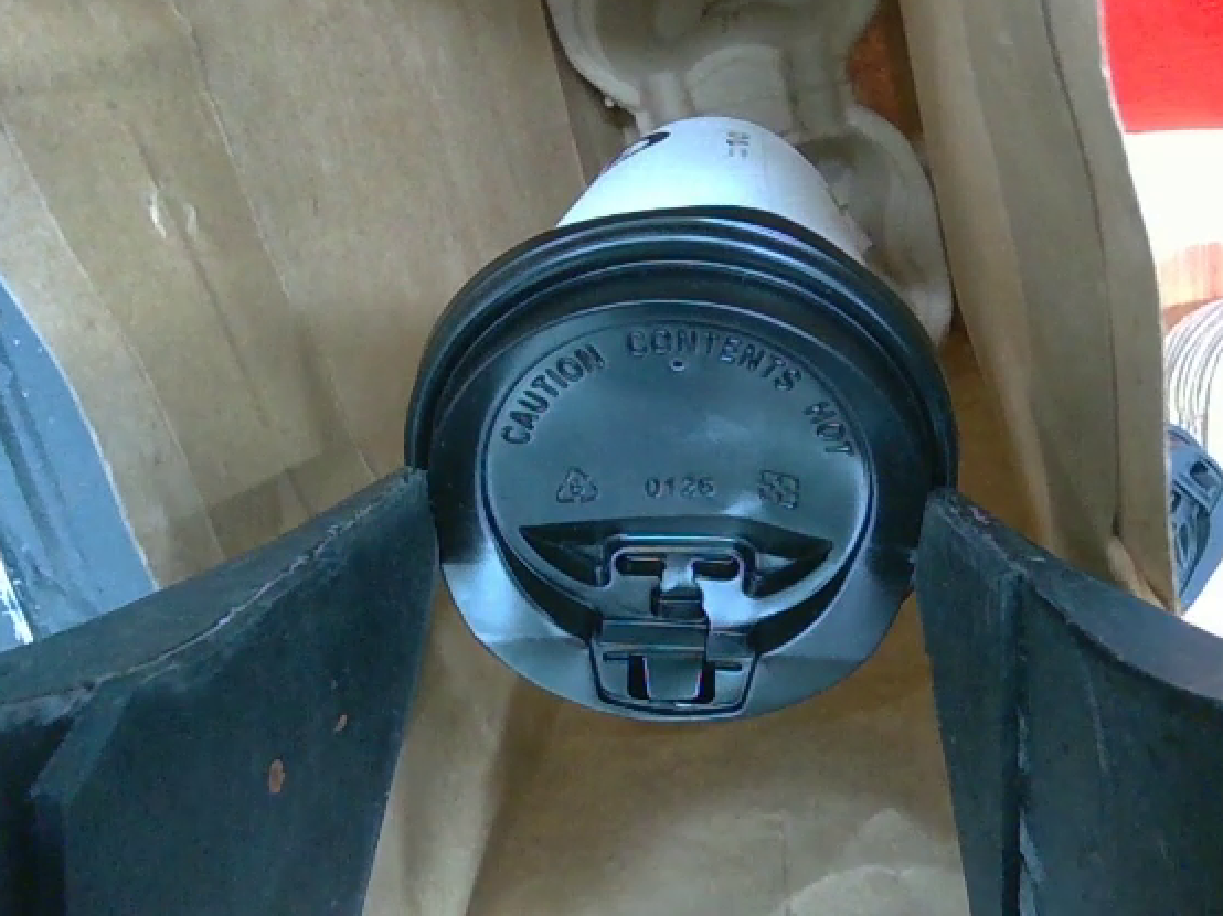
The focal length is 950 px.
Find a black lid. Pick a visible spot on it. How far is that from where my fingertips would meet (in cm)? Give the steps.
Where the fingertips would meet: at (674, 496), depth ≈ 14.9 cm
Black lid: at (678, 435), depth ≈ 13.6 cm
Ahead = object depth - fingertip depth = 13.6 - 14.9 = -1.3 cm
Right of the fingertips ≈ 0.1 cm
Down from the fingertips ≈ -1.0 cm
Straight-line distance = √(ahead² + right² + down²) = √((-1.3)² + 0.1² + (-1.0)²) = 1.6 cm
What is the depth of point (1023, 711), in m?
0.095
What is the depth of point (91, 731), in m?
0.066
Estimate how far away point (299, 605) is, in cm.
9.9
